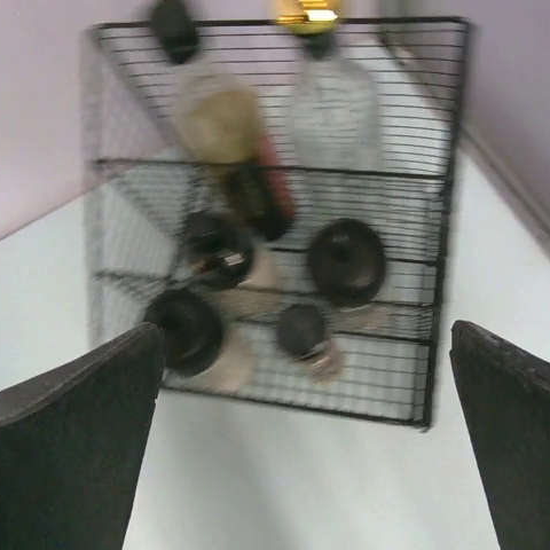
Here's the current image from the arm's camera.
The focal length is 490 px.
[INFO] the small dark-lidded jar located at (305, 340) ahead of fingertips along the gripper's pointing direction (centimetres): 10.0
